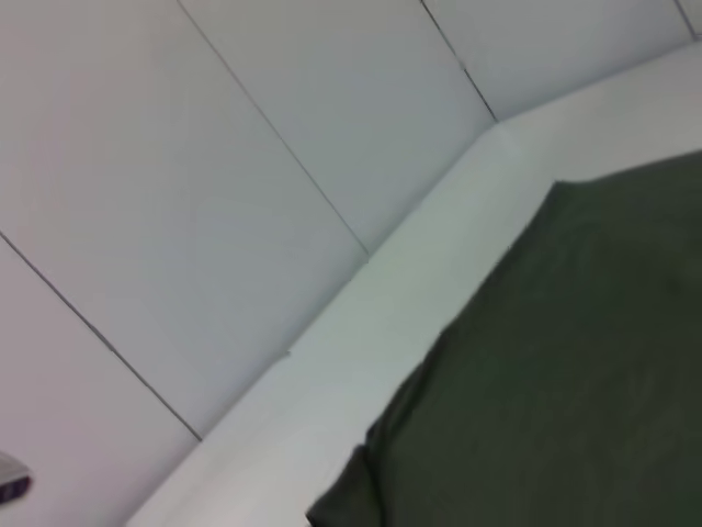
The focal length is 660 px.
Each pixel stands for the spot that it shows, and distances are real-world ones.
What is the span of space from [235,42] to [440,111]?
0.378m

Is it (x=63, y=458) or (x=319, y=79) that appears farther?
(x=319, y=79)

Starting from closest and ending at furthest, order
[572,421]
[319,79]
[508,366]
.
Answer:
[572,421] → [508,366] → [319,79]

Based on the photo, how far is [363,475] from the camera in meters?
0.533

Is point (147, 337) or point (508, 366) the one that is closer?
point (508, 366)

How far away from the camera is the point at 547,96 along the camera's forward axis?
1.109 m

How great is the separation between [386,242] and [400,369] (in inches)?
15.85

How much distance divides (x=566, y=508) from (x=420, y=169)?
798 millimetres

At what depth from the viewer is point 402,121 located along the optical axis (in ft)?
3.670

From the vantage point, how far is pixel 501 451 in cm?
48.1

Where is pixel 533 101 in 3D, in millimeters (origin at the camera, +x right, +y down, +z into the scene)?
(299, -279, 1133)

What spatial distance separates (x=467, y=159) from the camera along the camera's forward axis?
1136 millimetres

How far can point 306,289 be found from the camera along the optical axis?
1008 millimetres

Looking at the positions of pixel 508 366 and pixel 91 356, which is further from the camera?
pixel 91 356

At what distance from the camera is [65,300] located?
82.6 cm

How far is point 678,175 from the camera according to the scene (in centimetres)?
64.3

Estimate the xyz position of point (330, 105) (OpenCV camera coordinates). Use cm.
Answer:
(-4.2, -25.2, 104.8)

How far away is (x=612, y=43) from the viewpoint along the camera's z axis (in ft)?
3.218

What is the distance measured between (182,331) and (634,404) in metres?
0.626

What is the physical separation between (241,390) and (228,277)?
0.528 feet

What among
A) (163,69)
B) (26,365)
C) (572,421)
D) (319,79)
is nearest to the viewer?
(572,421)

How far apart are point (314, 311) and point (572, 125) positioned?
1.515ft

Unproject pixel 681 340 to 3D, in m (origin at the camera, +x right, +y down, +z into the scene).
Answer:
(0.220, 0.051, 0.456)
